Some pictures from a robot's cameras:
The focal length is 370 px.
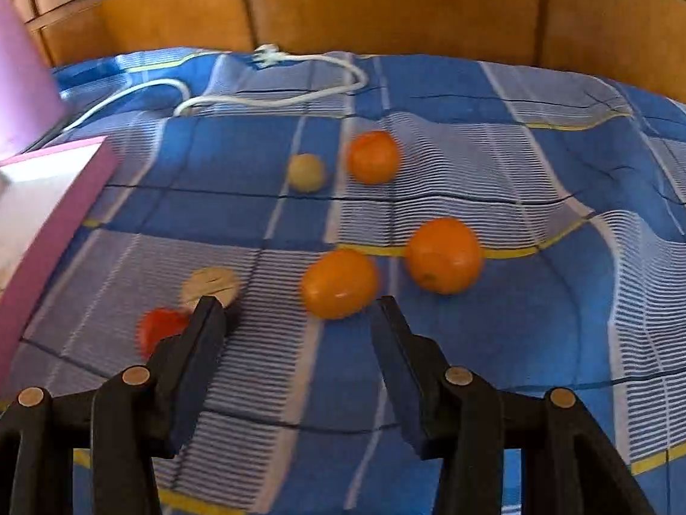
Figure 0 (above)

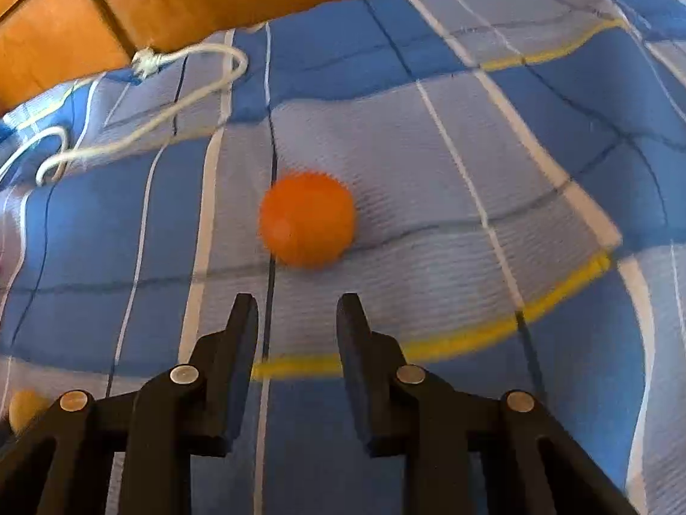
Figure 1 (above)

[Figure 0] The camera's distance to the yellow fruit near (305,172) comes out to 25.5 cm.
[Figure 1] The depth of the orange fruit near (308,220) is 13.5 cm.
